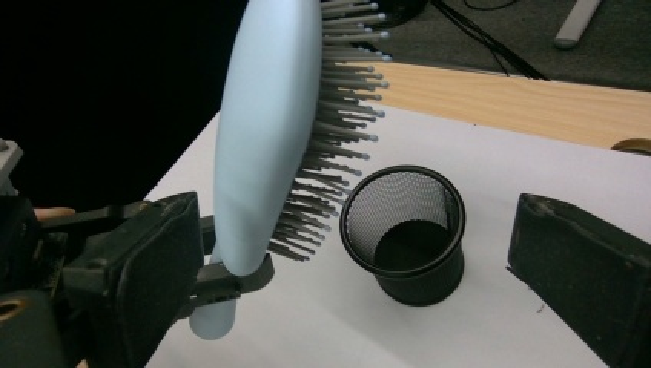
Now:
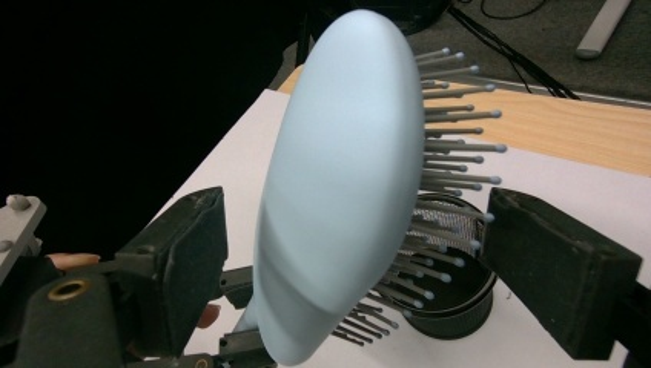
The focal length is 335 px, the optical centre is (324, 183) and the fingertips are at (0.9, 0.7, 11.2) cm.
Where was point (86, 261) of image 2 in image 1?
[61, 213]
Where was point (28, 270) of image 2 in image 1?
[5, 211]
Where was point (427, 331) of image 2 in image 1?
[396, 297]
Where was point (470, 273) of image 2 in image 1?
[434, 237]
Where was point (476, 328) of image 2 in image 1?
[447, 295]
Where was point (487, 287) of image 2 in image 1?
[449, 249]
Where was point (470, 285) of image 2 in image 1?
[432, 248]
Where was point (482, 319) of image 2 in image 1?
[452, 286]
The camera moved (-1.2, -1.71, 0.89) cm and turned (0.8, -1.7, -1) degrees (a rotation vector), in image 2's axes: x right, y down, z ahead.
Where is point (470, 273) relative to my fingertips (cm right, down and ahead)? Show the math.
In image 1: (434, 237)
Lens distortion: small
Without the rotation = (434, 237) rotated by (-0.8, 1.7, 1) degrees = (444, 244)
Parallax in y = 244 − 273 = -29 px
Pixels from centre = 244 − 183 = 61 px
Depth = (focal length × move down − pixels from centre × move ahead) ÷ parallax = (335 × (-1.71) − 61 × 0.89) ÷ (-29) = (-572.85 − 54.29) ÷ (-29) = -627.14 ÷ (-29) = 21.6 cm
Right of the camera = (x − centre x) × depth ÷ focal length = (470 − 324) × 21.6 ÷ 335 = 9.4 cm
Down from the camera = (y − centre y) × depth ÷ focal length = (273 − 183) × 21.6 ÷ 335 = 5.8 cm
From the fingertips = (right, down, depth) − fingertips = (9.4, 5.8, 21.6) − (0.9, 0.7, 11.2) = (8.5, 5.1, 10.4) cm
Would the fingertips close on that exact spot? no
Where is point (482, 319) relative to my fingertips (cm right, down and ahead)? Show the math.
In image 1: (452, 286)
Lens distortion: small
Without the rotation = (452, 286) rotated by (-0.8, 1.7, 1) degrees = (462, 295)
Parallax in y = 295 − 319 = -24 px
Pixels from centre = 295 − 183 = 112 px
Depth = (focal length × move down − pixels from centre × move ahead) ÷ parallax = (335 × (-1.71) − 112 × 0.89) ÷ (-24) = (-572.85 − 99.68) ÷ (-24) = -672.53 ÷ (-24) = 28.0 cm
Right of the camera ≈ 13.4 cm
Down from the camera ≈ 11.5 cm
From the fingertips = (right, down, depth) − fingertips = (13.4, 11.5, 28.0) − (0.9, 0.7, 11.2) = (12.5, 10.8, 16.8) cm
Would the fingertips close on that exact spot? no
